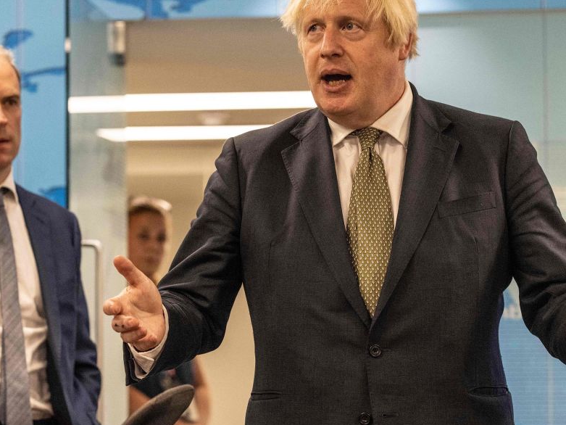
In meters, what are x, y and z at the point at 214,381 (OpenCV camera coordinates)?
(-0.31, 0.76, 4.88)

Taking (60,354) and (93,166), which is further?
(93,166)

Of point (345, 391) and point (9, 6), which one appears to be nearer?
point (345, 391)

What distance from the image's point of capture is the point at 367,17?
2155mm

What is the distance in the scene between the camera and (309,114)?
2.21 m

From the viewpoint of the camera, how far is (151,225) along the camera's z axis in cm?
502

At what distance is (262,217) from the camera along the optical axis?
2017 millimetres

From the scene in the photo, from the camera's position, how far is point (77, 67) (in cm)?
429

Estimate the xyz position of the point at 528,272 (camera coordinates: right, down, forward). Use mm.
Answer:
(440, 107, 1956)

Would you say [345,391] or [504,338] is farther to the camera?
[504,338]

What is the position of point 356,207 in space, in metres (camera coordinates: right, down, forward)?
(0.14, -0.01, 2.01)

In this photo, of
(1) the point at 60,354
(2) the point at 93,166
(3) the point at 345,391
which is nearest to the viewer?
(3) the point at 345,391

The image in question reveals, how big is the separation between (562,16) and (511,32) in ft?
0.82

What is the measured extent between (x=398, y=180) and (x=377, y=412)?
1.49ft

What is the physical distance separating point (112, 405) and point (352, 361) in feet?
9.92

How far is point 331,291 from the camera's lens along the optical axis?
6.29 feet

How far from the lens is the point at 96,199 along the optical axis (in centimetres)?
464

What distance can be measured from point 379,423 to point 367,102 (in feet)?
2.02

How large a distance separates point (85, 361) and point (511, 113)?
258 cm

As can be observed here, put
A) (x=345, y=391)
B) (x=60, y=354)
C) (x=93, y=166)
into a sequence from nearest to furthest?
1. (x=345, y=391)
2. (x=60, y=354)
3. (x=93, y=166)

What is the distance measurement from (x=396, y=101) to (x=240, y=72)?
118 inches

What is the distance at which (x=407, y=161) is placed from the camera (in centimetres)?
203

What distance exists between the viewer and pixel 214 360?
193 inches
